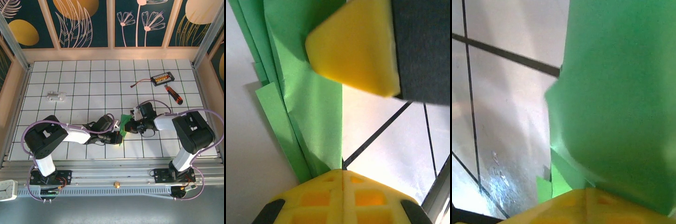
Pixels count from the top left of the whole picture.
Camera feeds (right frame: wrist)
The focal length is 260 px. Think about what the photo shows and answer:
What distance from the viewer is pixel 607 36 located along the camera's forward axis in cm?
7.0

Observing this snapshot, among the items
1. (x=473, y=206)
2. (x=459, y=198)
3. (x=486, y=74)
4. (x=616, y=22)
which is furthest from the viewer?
(x=459, y=198)

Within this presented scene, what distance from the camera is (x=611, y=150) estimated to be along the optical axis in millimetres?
80

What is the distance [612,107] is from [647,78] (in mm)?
15

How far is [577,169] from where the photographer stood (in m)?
0.094

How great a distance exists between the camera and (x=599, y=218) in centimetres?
6.9

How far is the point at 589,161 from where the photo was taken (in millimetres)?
88

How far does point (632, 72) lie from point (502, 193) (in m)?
0.124

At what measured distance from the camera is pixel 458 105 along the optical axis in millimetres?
187

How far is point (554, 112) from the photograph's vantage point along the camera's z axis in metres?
0.096

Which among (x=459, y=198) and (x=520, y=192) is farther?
(x=459, y=198)

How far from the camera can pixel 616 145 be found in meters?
0.078

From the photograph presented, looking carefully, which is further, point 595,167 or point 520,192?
point 520,192

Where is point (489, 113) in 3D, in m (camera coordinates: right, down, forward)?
(-0.042, 0.001, 0.150)

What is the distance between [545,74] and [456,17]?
0.290 ft

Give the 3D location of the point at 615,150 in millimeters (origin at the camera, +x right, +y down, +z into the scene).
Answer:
(16, 12, 79)
